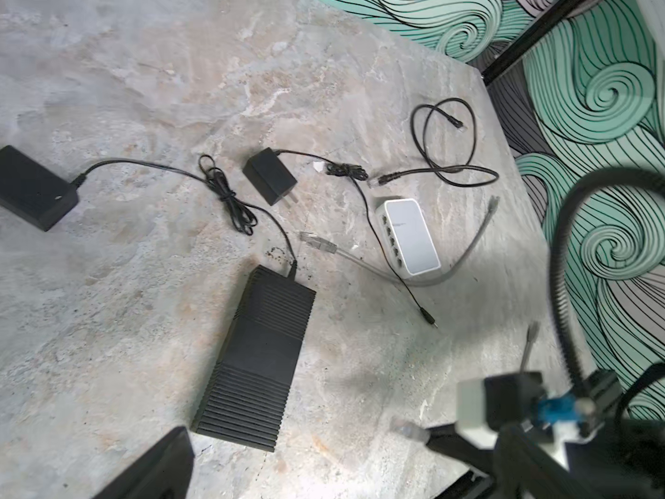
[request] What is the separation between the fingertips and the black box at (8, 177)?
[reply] 29.9cm.
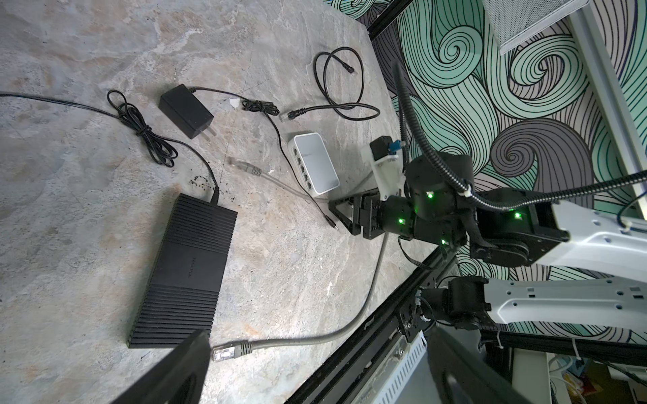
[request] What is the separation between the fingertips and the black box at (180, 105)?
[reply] 29.4cm.
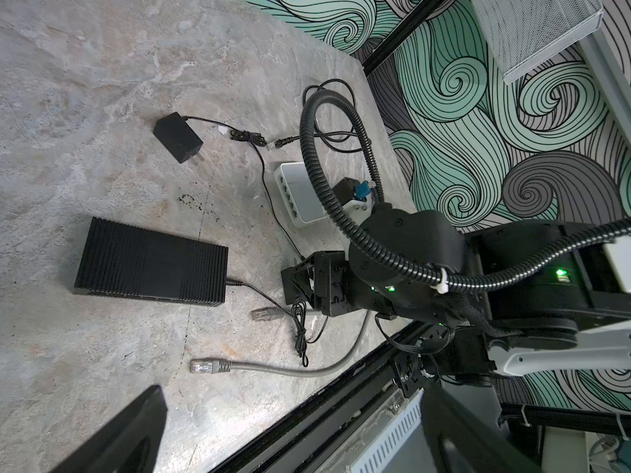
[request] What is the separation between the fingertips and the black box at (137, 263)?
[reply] 23.6cm.
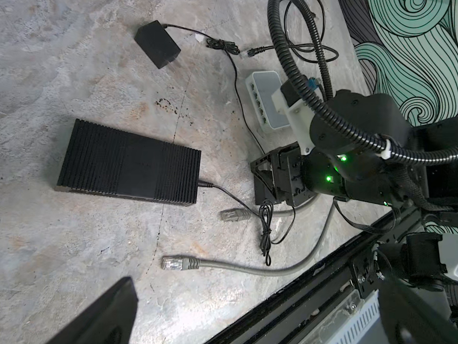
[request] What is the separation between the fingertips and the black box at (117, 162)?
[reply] 23.4cm.
